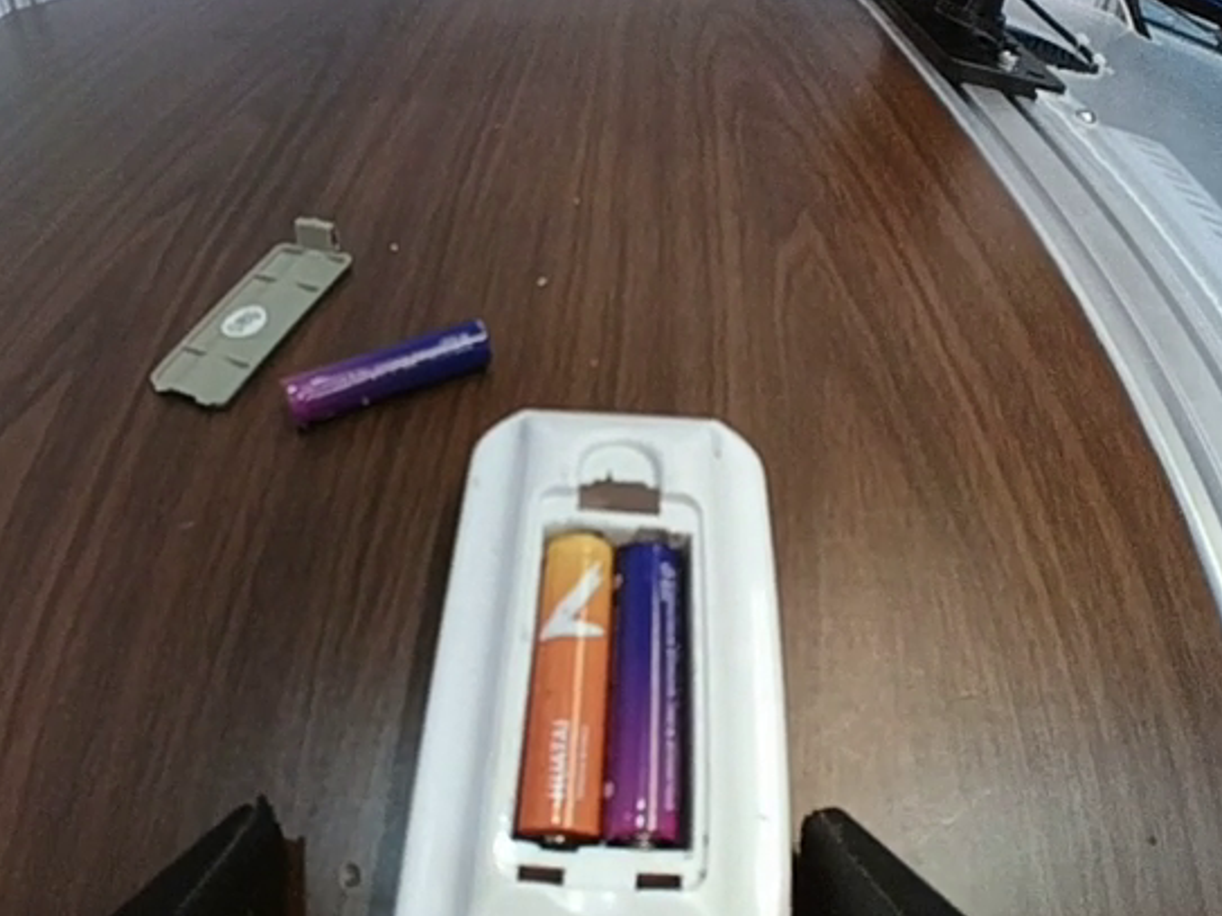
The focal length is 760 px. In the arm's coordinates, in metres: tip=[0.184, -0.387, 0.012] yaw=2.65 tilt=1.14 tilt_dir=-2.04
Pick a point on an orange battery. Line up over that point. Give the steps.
Orange battery: pixel (568, 687)
Where the gripper would land: (541, 854)
Gap right in the picture ≈ 0.003 m
Gap up in the picture ≈ 0.019 m
Picture right, in the arm's axes = (cos(yaw), sin(yaw)) = (cos(2.65), sin(2.65)) = (-0.882, 0.472)
Picture up, in the arm's axes = (-sin(yaw), cos(yaw)) = (-0.472, -0.882)
Move = gap right · picture right + gap up · picture up = 0.003 · (-0.882, 0.472) + 0.019 · (-0.472, -0.882) = (-0.012, -0.015) m
Target = tip + move = (0.184, -0.387) + (-0.012, -0.015) = (0.172, -0.402) m
Length of the move = √((-0.012)² + (-0.015)²) = 0.019 m
Lined up already (within 0.02 m)? 0.019 < 0.02, so yes
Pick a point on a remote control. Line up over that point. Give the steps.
Remote control: pixel (739, 642)
Where the gripper would land: (541, 854)
Gap right in the picture ≈ 0.027 m
Gap up in the picture ≈ 0.025 m
Picture right, in the arm's axes = (cos(yaw), sin(yaw)) = (cos(2.65), sin(2.65)) = (-0.882, 0.472)
Picture up, in the arm's axes = (-sin(yaw), cos(yaw)) = (-0.472, -0.882)
Move = gap right · picture right + gap up · picture up = 0.027 · (-0.882, 0.472) + 0.025 · (-0.472, -0.882) = (-0.036, -0.009) m
Target = tip + move = (0.184, -0.387) + (-0.036, -0.009) = (0.148, -0.396) m
Length of the move = √((-0.036)² + (-0.009)²) = 0.037 m
Lined up already (within 0.02 m)? 0.037 ≥ 0.02, so no
